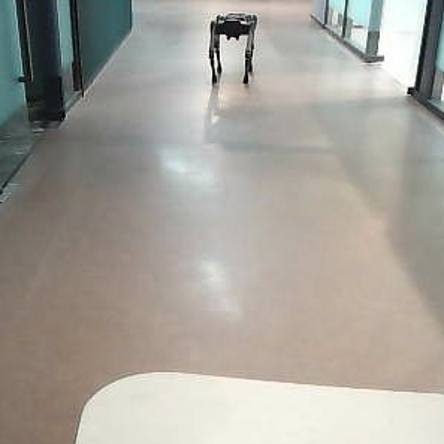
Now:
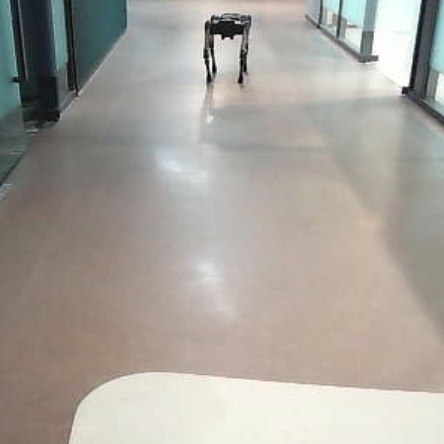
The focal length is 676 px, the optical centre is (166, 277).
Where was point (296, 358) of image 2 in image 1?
[301, 358]
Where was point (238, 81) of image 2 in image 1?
[243, 81]
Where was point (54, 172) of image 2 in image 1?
[59, 172]
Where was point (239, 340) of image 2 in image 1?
[244, 340]
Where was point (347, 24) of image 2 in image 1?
[353, 24]
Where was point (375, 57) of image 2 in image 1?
[381, 57]
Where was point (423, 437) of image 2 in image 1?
[429, 437]
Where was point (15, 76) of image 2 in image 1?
[21, 76]
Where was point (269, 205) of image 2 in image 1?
[274, 205]
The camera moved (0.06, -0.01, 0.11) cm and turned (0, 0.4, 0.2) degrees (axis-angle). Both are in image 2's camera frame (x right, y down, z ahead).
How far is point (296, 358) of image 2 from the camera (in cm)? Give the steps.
Match in image 1: (301, 358)
Lens distortion: small
Corrected for the turn = (301, 358) rotated by (0, -0.4, -0.2) degrees = (296, 357)
Disparity in y = 357 - 358 = -1 px, too small to triangulate
Depth ~ 163.1 cm
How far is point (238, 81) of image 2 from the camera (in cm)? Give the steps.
Match in image 1: (243, 81)
Lens distortion: small
Corrected for the turn = (243, 81) rotated by (0, -0.4, -0.2) degrees = (238, 81)
Disparity in x = 238 - 238 = 0 px, too small to triangulate
Depth ~ 419.1 cm
